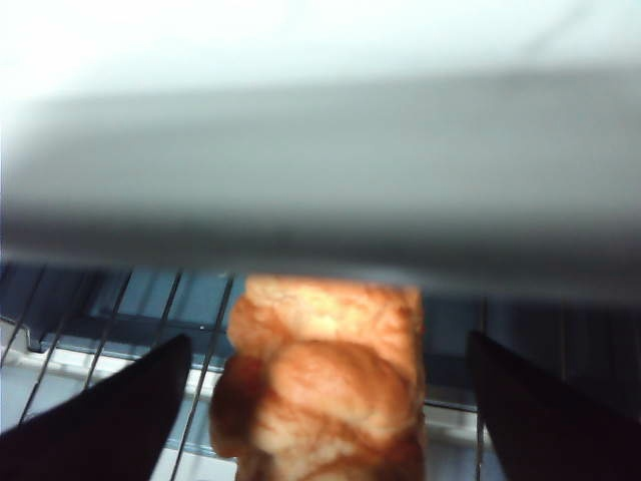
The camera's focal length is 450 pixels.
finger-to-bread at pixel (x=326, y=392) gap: 2.7 centimeters
